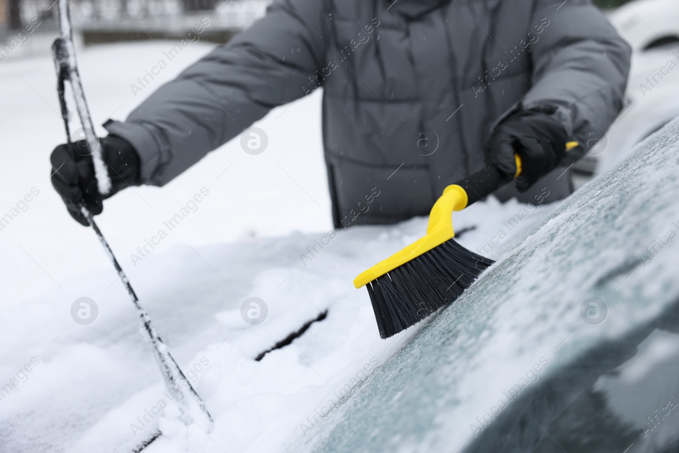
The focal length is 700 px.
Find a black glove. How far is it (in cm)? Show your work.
Location: (84, 177)
Edge pixels: (56, 189), (136, 153)
Apparent span = sqrt((136 - 56)^2 + (189 - 153)^2) = 88 px
Actual span ≈ 11.5 cm
Depth = focal length * actual span / apparent span = 700 * 11.5 / 88 = 91.5 cm
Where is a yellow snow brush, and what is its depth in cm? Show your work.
Location: (431, 259)
Edge pixels: (378, 327), (570, 141)
Apparent span = sqrt((570 - 378)^2 + (327 - 141)^2) = 267 px
Actual span ≈ 31.1 cm
Depth = focal length * actual span / apparent span = 700 * 31.1 / 267 = 81.5 cm
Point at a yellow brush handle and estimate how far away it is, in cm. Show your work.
Location: (443, 218)
Edge pixels: (356, 286), (576, 141)
Apparent span = sqrt((576 - 356)^2 + (286 - 141)^2) = 263 px
Actual span ≈ 32.0 cm
Depth = focal length * actual span / apparent span = 700 * 32.0 / 263 = 85.2 cm
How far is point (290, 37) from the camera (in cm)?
112.4
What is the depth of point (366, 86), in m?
1.15
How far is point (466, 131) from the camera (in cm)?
114.6
